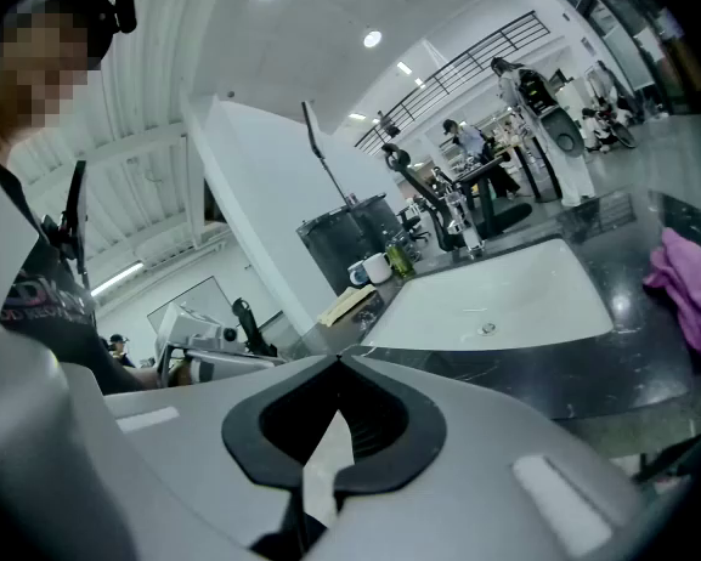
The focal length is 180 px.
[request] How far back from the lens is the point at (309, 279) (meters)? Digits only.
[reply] 1.107
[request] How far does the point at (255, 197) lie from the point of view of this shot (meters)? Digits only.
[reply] 0.973
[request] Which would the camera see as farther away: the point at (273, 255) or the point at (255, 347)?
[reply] point at (255, 347)
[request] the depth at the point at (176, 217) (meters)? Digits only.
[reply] 2.099
